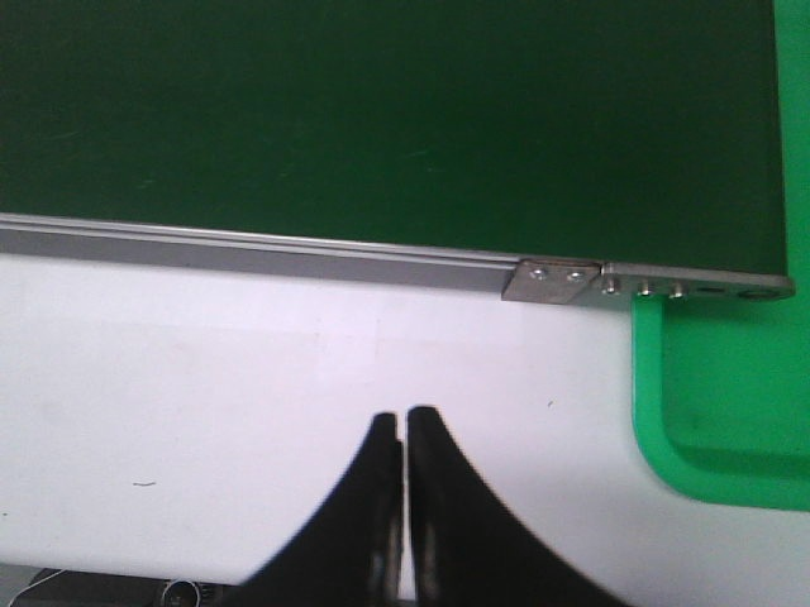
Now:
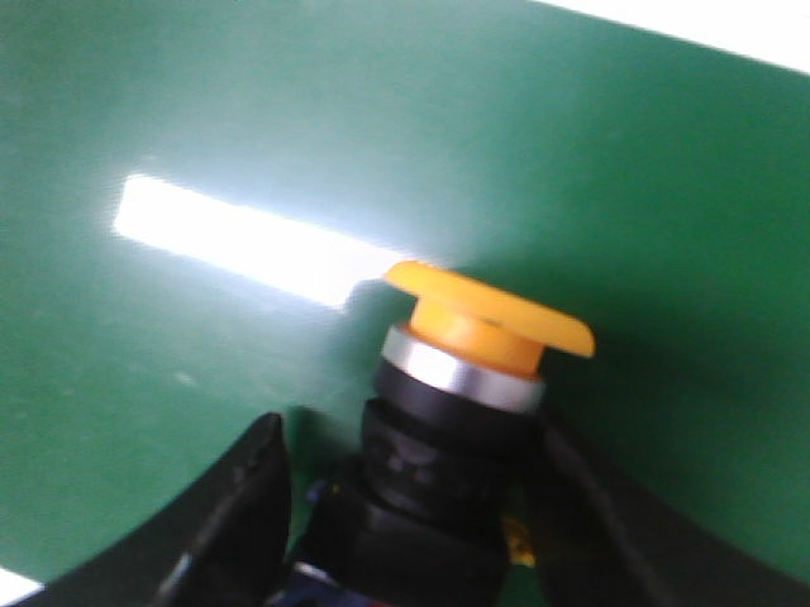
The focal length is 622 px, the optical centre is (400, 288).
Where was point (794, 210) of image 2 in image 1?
out of view
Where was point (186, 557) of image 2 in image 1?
on the gripper
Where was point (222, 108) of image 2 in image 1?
out of view
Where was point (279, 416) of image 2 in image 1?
on the gripper
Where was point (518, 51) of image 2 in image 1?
out of view
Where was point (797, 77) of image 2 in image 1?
out of view
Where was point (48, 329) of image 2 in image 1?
out of view
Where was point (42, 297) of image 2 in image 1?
out of view
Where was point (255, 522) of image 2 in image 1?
on the gripper
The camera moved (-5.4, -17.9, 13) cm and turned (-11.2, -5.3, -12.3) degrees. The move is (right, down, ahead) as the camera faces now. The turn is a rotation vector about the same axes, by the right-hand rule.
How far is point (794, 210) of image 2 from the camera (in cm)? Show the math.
Same point in image 1: out of view, so can't triangulate
Depth ≈ 12.7 cm
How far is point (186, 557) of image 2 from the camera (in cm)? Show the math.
Same point in image 1: it moves with the camera, so can't triangulate
Depth ≈ 7.0 cm
